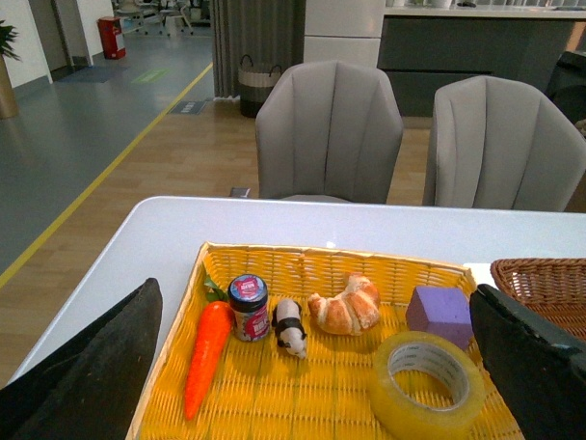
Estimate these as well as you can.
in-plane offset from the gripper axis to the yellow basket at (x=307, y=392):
right by 2.7 cm, down by 32.5 cm
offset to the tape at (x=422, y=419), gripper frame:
right by 13.0 cm, down by 28.2 cm, forward by 13.9 cm
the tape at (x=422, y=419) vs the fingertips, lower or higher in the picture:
lower
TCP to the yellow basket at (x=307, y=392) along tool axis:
19.9 cm
